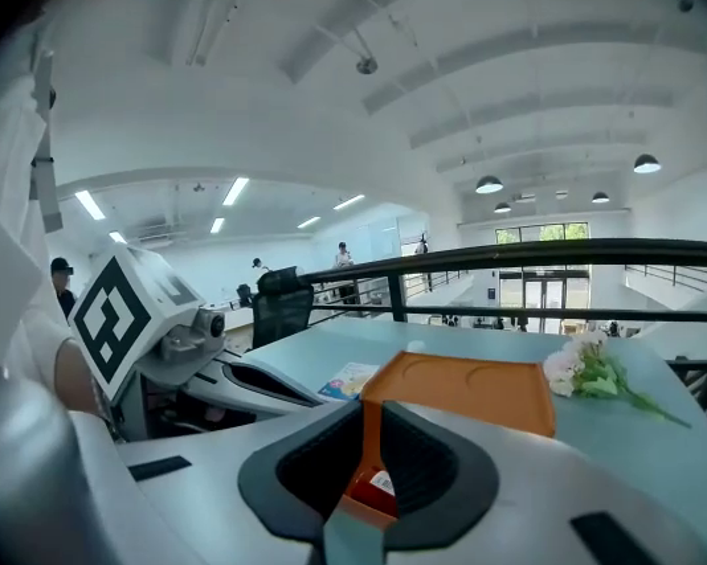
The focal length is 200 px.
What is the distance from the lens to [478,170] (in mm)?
3677

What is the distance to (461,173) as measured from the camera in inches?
154.47

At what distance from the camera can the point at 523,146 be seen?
105.28 inches

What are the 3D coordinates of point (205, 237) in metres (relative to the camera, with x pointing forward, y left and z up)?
(3.905, 3.229, 1.027)

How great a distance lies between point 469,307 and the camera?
676 mm

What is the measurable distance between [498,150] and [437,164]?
1.340 meters

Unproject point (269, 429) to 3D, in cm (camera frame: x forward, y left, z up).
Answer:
(6.5, 3.5, -5.7)

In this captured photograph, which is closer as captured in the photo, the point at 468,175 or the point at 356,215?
the point at 468,175

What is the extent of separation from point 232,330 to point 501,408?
141.0cm

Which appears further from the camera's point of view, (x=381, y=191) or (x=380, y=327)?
(x=381, y=191)

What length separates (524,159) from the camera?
293.5cm

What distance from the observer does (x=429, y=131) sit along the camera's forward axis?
3125 millimetres

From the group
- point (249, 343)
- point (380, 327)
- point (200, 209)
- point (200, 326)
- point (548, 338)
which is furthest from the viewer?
point (200, 209)

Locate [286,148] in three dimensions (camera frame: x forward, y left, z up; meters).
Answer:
(2.433, 0.927, 1.805)

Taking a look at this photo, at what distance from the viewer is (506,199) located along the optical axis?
403.8 cm

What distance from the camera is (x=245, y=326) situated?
1.255 m

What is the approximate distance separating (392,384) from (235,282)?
15.569 ft

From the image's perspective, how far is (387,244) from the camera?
4899 mm

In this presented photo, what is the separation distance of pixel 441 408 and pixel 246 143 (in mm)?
3046

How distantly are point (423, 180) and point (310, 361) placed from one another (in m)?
4.643

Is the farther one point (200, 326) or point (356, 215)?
point (356, 215)

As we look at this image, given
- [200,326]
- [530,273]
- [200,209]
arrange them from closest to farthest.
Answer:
[200,326] < [200,209] < [530,273]

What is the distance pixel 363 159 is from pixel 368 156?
0.129 meters
